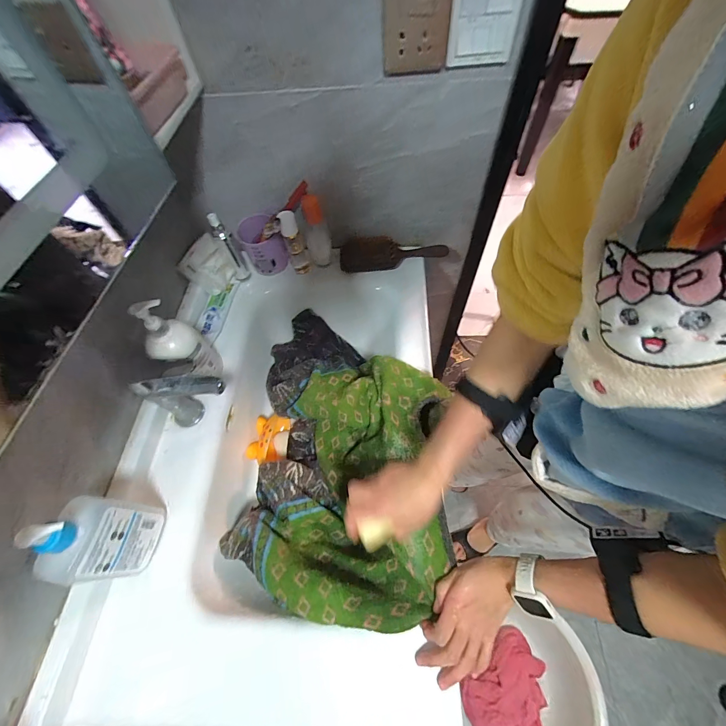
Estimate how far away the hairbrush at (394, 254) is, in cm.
74.3
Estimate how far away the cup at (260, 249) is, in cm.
70.1
